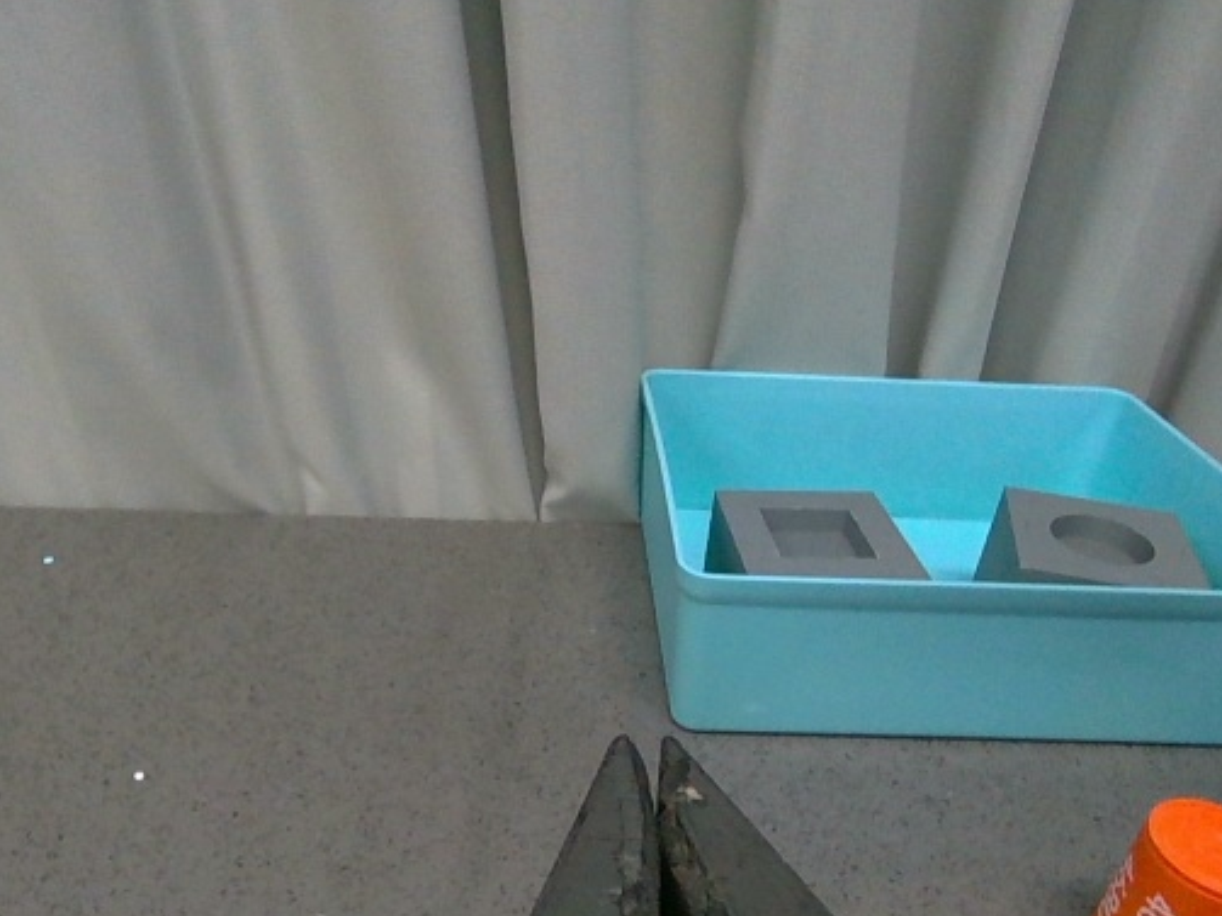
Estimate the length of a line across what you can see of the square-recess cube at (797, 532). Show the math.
Physical span ≈ 9.6 cm
Endpoints: (711, 531), (903, 535)
Span in pixels = √((903 − 711)² + (535 − 531)²) = 192 px
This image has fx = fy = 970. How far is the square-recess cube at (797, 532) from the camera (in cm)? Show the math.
Distance = focal length × physical span ÷ span in pixels = 970 × 9.6 ÷ 192 = 48.5 cm
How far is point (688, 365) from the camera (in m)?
0.62
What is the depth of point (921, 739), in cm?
48.9
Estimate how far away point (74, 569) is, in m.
0.60
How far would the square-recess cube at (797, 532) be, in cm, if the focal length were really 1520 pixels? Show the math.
Distance = focal length × physical span ÷ span in pixels = 1520 × 9.6 ÷ 192 = 76.0 cm
